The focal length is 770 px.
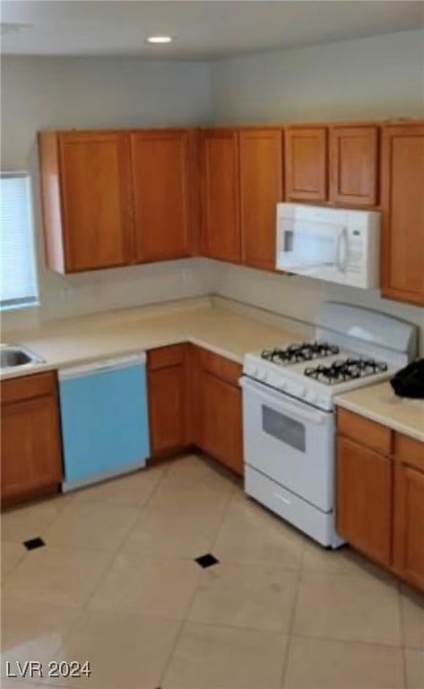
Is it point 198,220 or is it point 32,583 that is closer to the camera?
point 32,583

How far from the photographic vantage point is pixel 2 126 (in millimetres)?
4641

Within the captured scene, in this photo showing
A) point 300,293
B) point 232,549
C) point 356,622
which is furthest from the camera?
point 300,293

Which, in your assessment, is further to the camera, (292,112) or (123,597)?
(292,112)

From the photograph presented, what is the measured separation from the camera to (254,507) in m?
4.48

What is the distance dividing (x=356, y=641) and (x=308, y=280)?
2.21 meters

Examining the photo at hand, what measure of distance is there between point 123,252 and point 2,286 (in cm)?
79

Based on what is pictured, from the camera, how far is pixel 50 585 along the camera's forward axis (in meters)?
3.77

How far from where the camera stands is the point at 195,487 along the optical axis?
474cm

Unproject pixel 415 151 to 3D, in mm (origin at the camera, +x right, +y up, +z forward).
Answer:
(925, 878, 3498)

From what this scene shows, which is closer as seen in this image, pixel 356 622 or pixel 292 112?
pixel 356 622

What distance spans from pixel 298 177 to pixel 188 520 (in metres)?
2.01

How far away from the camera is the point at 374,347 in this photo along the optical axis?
423 centimetres

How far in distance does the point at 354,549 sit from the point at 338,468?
473 millimetres

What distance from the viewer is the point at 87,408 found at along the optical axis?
4598mm

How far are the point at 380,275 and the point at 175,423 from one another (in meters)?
1.83

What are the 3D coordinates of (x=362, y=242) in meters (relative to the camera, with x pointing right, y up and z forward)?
(0.74, 0.50, 3.78)

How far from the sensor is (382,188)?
3.71m

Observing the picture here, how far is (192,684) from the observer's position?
3.08m

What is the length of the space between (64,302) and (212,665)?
2.68 metres

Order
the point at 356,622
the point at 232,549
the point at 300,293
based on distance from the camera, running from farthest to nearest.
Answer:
the point at 300,293
the point at 232,549
the point at 356,622

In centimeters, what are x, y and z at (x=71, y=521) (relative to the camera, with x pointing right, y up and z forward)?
(-80, -101, 439)

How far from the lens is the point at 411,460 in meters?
3.39
